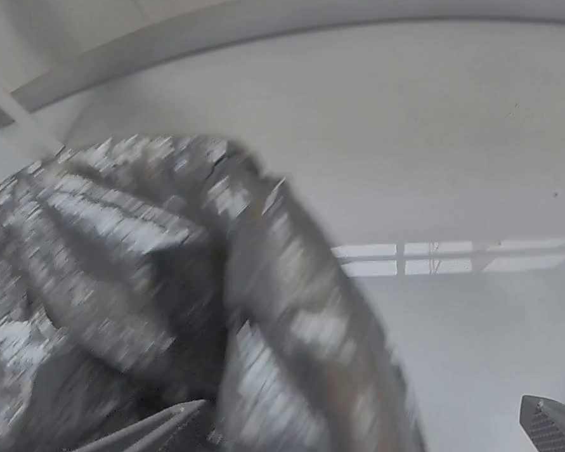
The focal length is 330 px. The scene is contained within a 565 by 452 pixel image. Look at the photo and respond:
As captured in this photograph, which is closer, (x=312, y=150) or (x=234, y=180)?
(x=234, y=180)

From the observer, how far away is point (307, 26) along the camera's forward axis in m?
0.577

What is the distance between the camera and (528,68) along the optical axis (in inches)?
14.80

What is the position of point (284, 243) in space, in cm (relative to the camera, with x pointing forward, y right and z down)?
(6.9, 0.0, 0.4)

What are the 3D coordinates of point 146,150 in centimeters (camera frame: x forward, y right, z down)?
(10.5, -4.5, -2.4)

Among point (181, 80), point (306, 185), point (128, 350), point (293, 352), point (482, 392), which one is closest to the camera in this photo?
point (293, 352)

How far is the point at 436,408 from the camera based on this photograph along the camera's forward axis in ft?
0.765

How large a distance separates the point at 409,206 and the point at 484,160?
112mm

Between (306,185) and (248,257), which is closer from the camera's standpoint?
(248,257)

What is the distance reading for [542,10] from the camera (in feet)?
1.311

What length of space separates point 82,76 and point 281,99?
0.587 metres

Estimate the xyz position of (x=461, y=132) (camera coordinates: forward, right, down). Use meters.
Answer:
(0.359, 0.218, -0.120)

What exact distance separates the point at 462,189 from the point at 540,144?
0.423 feet

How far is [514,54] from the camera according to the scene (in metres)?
0.398

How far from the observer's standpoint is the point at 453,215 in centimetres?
31.2

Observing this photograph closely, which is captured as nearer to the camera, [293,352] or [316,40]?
[293,352]

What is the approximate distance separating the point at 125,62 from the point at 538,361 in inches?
35.72

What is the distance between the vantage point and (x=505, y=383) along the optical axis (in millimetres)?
220

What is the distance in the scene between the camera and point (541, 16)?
410 mm

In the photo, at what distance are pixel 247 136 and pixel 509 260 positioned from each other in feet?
1.232

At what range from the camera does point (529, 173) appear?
0.993 ft

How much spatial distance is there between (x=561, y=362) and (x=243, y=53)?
68.1 cm

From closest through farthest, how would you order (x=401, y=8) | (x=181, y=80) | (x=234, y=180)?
(x=234, y=180), (x=401, y=8), (x=181, y=80)
